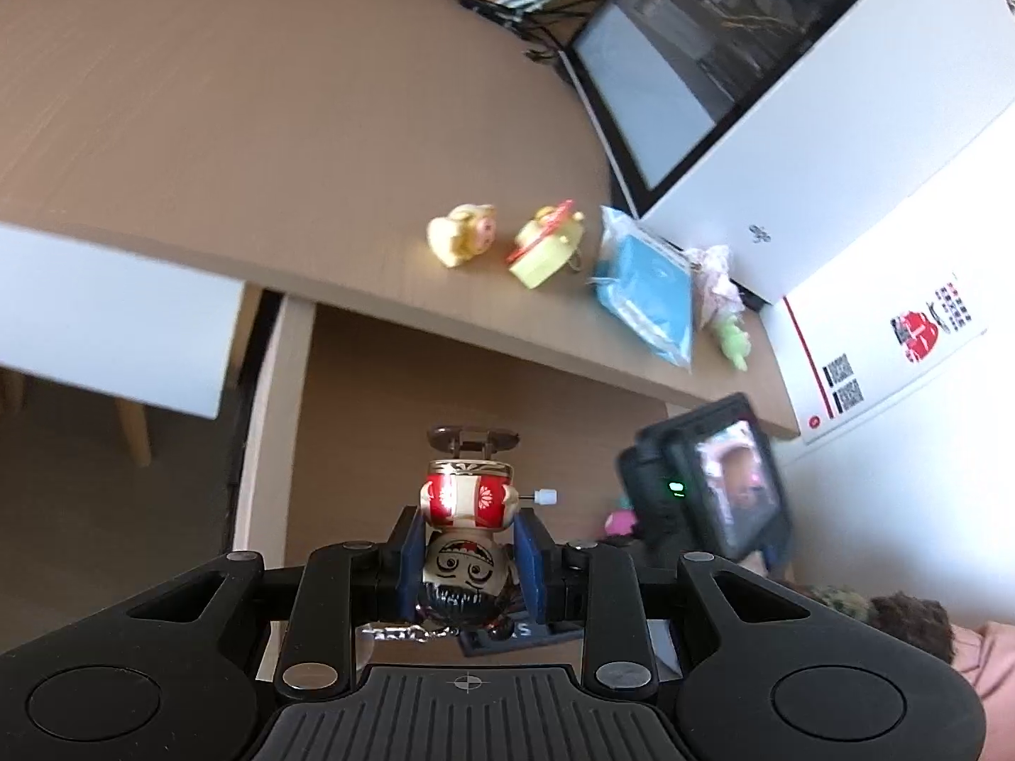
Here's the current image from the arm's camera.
[INFO] distance camera to the small figurine at pixel column 465, row 233: 278 millimetres.
[INFO] the small figurine at pixel column 465, row 233 grasp width: 39 millimetres.
